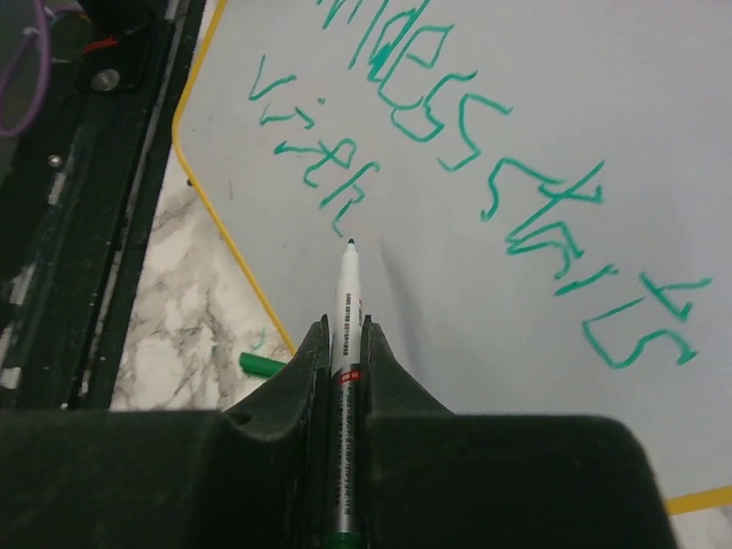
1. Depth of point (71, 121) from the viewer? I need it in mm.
Roughly 448 mm
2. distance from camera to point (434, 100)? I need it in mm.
Roughly 202 mm
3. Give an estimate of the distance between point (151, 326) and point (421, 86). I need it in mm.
Roughly 278 mm
